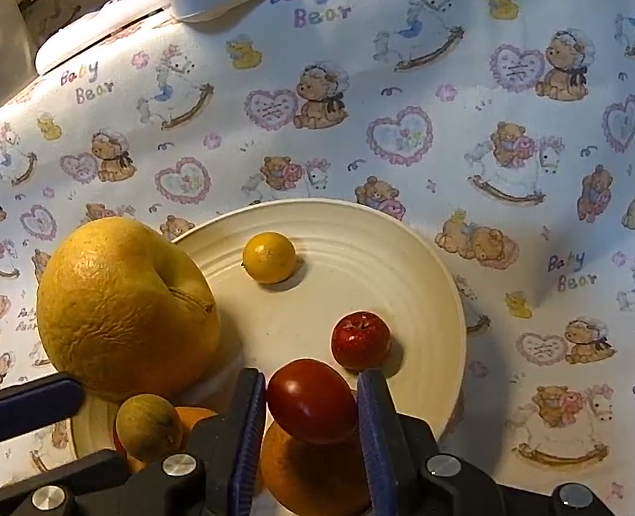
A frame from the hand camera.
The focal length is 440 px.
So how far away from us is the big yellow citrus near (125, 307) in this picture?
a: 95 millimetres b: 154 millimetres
b

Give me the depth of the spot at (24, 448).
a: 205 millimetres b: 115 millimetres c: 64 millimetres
a

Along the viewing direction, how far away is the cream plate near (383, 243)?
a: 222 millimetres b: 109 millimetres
a

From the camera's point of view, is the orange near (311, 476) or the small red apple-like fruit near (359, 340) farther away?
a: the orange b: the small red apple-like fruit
b

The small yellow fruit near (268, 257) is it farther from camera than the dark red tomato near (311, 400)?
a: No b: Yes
b

